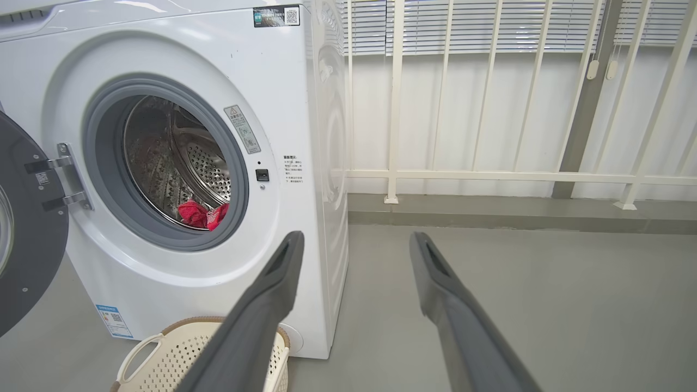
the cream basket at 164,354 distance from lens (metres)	0.58
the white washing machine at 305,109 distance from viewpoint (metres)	0.42
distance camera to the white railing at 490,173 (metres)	1.36
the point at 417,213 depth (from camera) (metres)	1.36
